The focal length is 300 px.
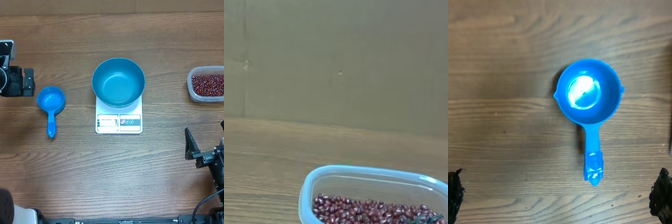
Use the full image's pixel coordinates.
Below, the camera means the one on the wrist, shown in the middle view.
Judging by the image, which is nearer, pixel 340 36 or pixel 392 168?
pixel 392 168

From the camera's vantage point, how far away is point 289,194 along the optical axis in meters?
0.396

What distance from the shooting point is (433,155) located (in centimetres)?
56.2

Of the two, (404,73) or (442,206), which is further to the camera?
(404,73)

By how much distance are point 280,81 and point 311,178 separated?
0.325 m

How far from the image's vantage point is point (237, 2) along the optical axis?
54.6 cm

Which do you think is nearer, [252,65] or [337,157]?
[337,157]

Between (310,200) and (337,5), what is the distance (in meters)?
0.388

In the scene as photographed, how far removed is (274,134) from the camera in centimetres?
56.1

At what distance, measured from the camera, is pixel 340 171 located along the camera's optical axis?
340mm

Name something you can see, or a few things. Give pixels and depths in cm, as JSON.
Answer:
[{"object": "cardboard wall", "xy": [338, 42], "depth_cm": 57.8}]

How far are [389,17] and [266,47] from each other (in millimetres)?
228

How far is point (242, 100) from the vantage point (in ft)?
1.996

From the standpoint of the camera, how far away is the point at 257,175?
425 millimetres

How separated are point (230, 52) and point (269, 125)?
0.170 m

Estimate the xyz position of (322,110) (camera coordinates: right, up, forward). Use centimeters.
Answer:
(-3.0, 0.4, 62.0)

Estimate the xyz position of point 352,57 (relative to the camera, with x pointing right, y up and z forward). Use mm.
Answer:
(27, 102, 588)

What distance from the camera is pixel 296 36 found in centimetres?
57.1
